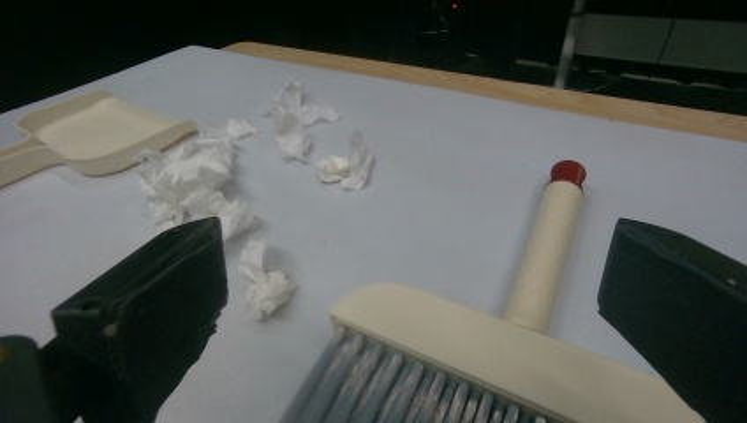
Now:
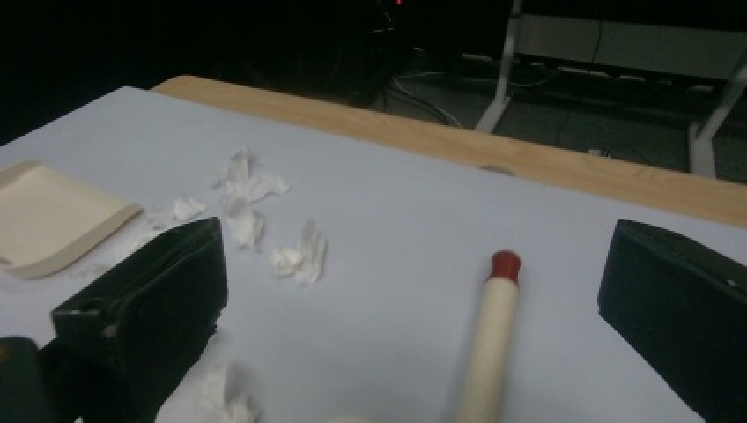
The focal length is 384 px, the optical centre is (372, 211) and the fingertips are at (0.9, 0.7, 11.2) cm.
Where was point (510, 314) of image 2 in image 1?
[572, 212]
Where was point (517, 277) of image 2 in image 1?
[581, 184]
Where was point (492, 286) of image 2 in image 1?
[553, 188]
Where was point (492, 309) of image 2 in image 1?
[552, 206]
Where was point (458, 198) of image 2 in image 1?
[515, 127]
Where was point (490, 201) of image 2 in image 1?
[550, 130]
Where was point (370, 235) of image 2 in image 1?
[420, 153]
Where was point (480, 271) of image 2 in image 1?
[538, 184]
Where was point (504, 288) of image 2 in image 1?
[567, 189]
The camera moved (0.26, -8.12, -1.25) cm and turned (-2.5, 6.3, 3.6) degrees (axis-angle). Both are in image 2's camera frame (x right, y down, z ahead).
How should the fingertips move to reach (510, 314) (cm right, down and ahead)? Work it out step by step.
Match in image 1: (572, 212)
Lens distortion: small
Without the rotation = (572, 212) rotated by (2.5, -6.3, -3.6) degrees = (520, 185)
Shift in y = 185 − 314 = -129 px
Pixels from centre = 185 − 211 = -26 px
Depth = (focal length × move down − pixels from centre × move ahead) / shift = (384 × (-8.12) − (-26) × (-1.25)) / (-129) = (-3118.08 − 32.5) / (-129) = -3150.58 / (-129) = 24.4 cm
Right of the camera = (x − centre x) × depth / focal length = (510 − 372) × 24.4 / 384 = 8.8 cm
Down from the camera = (y − centre y) × depth / focal length = (314 − 211) × 24.4 / 384 = 6.5 cm
Offset = (right, down, depth) − fingertips = (8.8, 6.5, 24.4) − (0.9, 0.7, 11.2) = (7.9, 5.8, 13.2) cm
Between the fingers? no
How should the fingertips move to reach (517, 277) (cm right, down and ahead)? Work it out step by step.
Match in image 1: (581, 184)
Lens distortion: small
Without the rotation = (581, 184) rotated by (2.5, -6.3, -3.6) degrees = (528, 158)
Shift in y = 158 − 277 = -119 px
Pixels from centre = 158 − 211 = -53 px
Depth = (focal length × move down − pixels from centre × move ahead) / shift = (384 × (-8.12) − (-53) × (-1.25)) / (-119) = (-3118.08 − 66.25) / (-119) = -3184.33 / (-119) = 26.8 cm
Right of the camera = (x − centre x) × depth / focal length = (517 − 372) × 26.8 / 384 = 10.1 cm
Down from the camera = (y − centre y) × depth / focal length = (277 − 211) × 26.8 / 384 = 4.6 cm
Offset = (right, down, depth) − fingertips = (10.1, 4.6, 26.8) − (0.9, 0.7, 11.2) = (9.2, 3.9, 15.6) cm
Between the fingers? no
